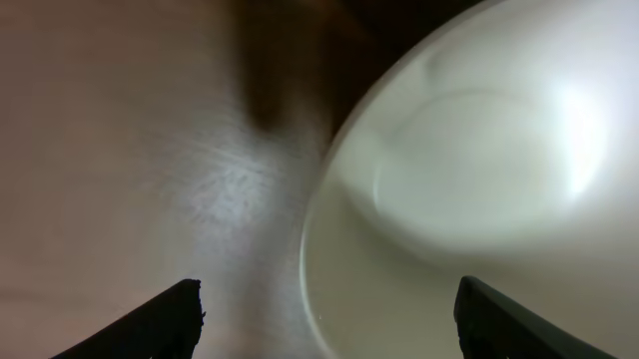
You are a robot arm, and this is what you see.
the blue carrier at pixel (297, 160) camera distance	no blue carrier in view
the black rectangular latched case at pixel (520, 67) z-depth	black rectangular latched case not found
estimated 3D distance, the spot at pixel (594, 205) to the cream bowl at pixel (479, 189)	60 mm
